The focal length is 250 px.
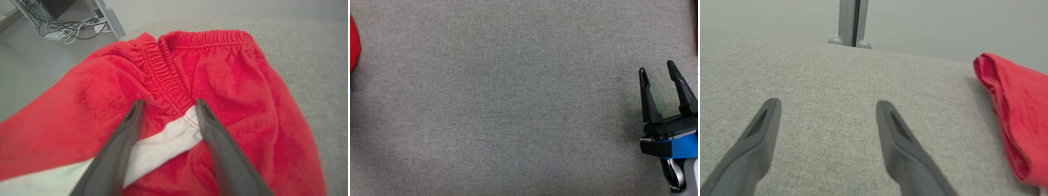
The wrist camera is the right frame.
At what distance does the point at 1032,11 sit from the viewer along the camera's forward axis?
505 millimetres

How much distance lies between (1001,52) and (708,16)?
73.5 cm

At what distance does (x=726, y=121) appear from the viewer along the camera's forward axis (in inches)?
6.27

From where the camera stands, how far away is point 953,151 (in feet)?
0.572

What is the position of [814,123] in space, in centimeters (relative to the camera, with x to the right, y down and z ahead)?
(-4.4, 1.8, 17.3)

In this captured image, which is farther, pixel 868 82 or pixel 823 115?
pixel 868 82

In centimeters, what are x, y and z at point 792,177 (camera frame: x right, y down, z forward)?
(-4.8, 4.7, 13.6)

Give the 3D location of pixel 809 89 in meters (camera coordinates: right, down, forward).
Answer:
(-0.056, -0.008, 0.206)

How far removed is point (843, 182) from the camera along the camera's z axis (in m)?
0.140

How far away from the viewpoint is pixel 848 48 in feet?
0.976

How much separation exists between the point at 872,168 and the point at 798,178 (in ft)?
0.147

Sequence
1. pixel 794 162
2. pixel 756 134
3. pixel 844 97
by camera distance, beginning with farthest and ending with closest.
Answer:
pixel 844 97
pixel 794 162
pixel 756 134

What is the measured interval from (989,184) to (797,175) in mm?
115

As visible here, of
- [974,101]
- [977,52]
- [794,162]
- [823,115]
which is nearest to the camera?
[794,162]

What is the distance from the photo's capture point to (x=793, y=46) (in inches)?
11.03

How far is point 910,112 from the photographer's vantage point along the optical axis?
201mm

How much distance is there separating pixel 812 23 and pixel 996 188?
1.723 feet

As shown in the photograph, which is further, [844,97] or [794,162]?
[844,97]

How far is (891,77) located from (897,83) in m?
0.014

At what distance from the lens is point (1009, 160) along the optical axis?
0.174 meters

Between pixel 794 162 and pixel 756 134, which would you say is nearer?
pixel 756 134

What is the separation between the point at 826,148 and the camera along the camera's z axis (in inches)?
6.17

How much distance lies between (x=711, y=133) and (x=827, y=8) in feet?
1.509
